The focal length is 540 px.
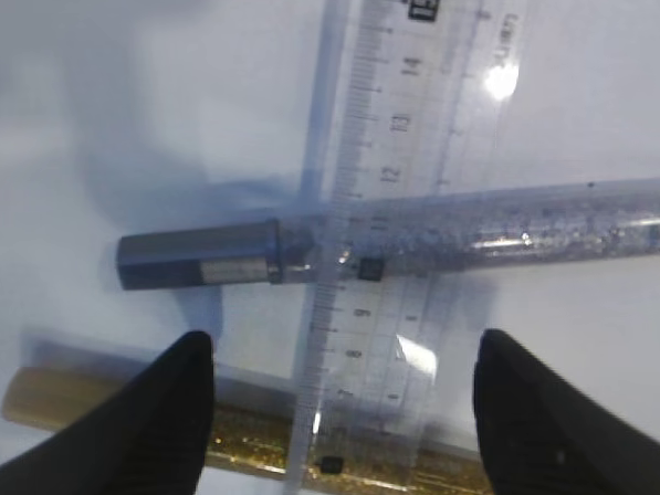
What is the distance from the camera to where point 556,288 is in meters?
0.127

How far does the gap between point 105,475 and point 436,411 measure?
91mm

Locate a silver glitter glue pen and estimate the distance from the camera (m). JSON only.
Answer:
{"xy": [422, 244], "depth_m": 0.111}

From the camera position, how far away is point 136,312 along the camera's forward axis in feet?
0.410

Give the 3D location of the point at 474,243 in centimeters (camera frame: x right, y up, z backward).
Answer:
(3.0, 0.1, -11.2)

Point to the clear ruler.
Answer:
(395, 199)

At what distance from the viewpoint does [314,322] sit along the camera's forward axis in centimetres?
12.4

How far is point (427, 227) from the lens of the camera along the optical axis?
0.111 m

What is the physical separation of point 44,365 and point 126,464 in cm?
6.7

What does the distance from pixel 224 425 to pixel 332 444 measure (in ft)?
0.084

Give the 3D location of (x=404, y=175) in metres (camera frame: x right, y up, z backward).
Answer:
(0.015, 0.015, -0.111)

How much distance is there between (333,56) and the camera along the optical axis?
10.5cm

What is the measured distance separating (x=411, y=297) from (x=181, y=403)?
0.055 metres

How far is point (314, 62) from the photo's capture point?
0.105 metres

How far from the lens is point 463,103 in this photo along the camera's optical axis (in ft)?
0.352

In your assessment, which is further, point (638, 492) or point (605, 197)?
point (605, 197)

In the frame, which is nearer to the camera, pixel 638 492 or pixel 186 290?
pixel 638 492

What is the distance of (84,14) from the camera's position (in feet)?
0.330

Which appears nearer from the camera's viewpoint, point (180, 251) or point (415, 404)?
point (180, 251)
